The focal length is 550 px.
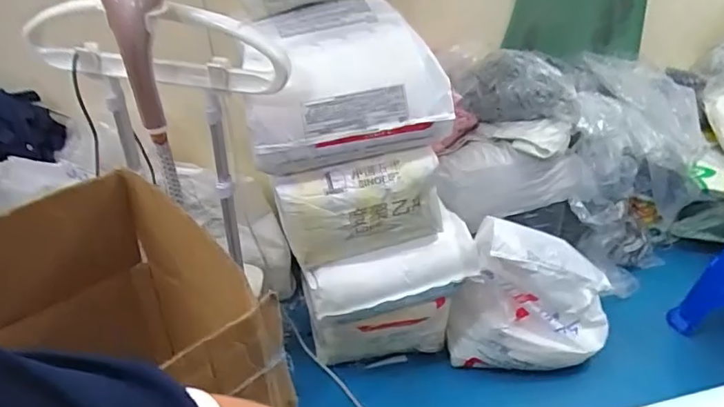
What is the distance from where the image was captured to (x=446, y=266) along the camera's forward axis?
1.165 metres

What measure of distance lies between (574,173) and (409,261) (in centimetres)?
51.6

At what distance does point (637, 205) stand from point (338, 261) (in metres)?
1.002

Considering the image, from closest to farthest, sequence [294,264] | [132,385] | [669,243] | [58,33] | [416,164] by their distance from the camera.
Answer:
[132,385] → [58,33] → [416,164] → [294,264] → [669,243]

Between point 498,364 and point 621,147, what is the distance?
2.130 feet

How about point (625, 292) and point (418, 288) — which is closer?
point (418, 288)

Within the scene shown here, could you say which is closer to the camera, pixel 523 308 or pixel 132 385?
pixel 132 385

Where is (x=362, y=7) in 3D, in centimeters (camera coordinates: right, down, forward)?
(0.1, -36.4, 101.7)

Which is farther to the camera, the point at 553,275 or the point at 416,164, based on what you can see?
the point at 553,275

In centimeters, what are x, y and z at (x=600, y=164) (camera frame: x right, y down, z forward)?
(59.3, -9.7, 136.1)

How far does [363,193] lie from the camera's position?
3.294 ft

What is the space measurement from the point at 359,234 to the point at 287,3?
1.532 ft

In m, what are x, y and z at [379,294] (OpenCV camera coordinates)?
(0.036, 0.186, 1.115)

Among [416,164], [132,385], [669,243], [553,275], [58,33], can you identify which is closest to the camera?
[132,385]

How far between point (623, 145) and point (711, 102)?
0.418 metres

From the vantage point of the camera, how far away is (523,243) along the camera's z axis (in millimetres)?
1169

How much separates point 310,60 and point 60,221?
1.538 feet

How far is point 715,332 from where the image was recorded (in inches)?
53.76

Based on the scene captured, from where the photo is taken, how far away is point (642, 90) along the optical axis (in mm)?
1562

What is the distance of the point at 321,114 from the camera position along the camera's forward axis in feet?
3.054

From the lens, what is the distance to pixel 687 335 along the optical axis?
1.417 meters

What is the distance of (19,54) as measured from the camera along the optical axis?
112.4 cm

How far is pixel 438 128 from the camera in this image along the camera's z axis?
39.88 inches
